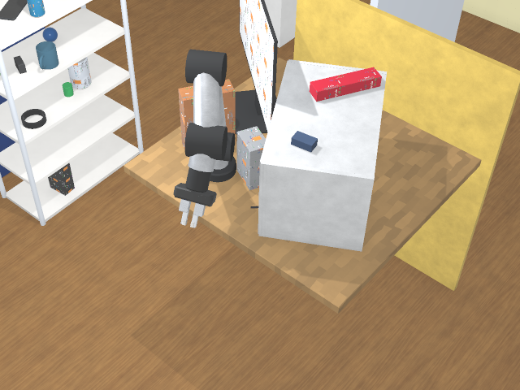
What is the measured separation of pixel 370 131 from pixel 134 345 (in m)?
1.280

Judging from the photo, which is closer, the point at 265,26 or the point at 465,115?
the point at 265,26

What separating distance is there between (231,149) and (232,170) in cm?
7.6

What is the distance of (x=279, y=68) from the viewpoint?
2790mm

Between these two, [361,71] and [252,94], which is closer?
[361,71]

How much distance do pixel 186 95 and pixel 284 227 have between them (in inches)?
19.63

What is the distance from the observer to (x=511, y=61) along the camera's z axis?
13.619 ft

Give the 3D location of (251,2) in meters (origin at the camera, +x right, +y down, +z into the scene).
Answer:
(-0.026, -0.586, 2.384)

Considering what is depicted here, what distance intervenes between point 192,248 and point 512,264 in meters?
1.296

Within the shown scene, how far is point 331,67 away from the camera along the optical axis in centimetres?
232.9

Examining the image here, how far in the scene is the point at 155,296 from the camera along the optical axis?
3.024 meters

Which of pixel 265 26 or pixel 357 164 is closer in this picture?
pixel 357 164

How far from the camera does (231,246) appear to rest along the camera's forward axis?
3208mm

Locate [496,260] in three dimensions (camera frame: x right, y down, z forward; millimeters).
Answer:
(960, 265, 3183)

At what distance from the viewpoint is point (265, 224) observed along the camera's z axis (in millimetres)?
2192

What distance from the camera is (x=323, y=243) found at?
2.202m

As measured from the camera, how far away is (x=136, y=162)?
7.991 ft
